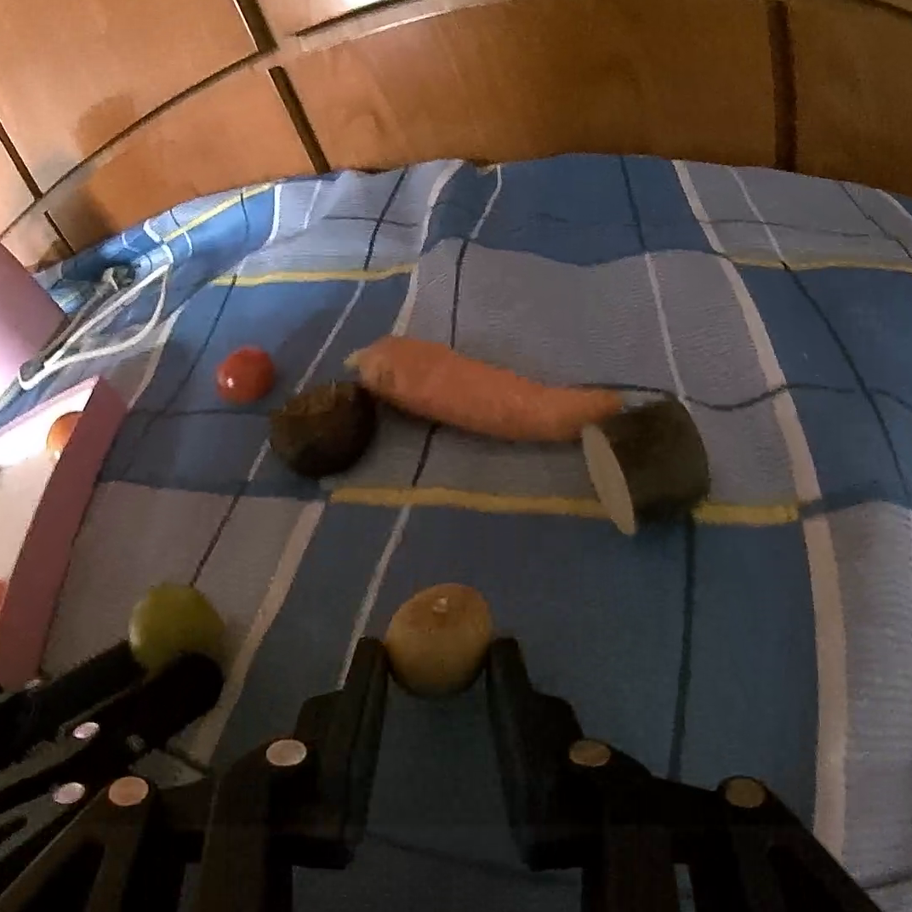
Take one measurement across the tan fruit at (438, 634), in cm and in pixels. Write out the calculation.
Real size ≈ 2.5 cm
Edges: (423, 589), (458, 691)
Size in pixels = √((458 - 423)² + (691 - 589)²) = 108 px
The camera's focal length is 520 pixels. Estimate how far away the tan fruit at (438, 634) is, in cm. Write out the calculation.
Depth = focal length × real size / size in pixels = 520 × 2.5 / 108 = 12.0 cm
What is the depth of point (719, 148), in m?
0.282
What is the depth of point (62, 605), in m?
0.195
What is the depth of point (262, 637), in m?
0.160
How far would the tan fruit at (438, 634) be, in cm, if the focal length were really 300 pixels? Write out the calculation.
Depth = focal length × real size / size in pixels = 300 × 2.5 / 108 = 6.9 cm
